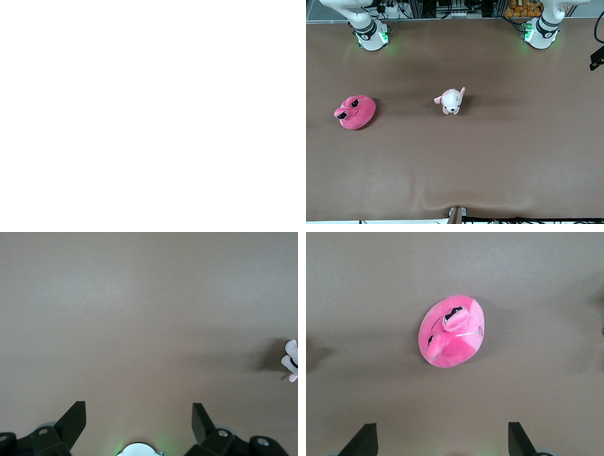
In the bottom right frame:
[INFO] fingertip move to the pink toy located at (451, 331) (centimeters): right: 0.1; up: 5.3; forward: 30.5
